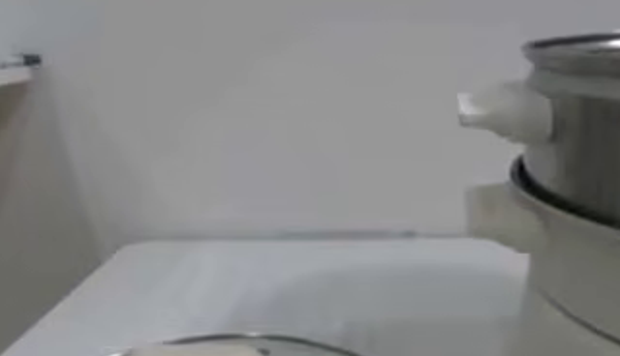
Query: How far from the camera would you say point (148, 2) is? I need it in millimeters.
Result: 695
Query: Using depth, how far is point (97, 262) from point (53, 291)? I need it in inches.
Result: 3.0
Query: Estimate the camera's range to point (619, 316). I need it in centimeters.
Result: 29.2
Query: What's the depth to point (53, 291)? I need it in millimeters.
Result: 783
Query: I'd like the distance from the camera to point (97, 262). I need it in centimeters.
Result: 77.0
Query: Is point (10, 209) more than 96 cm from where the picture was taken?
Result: no
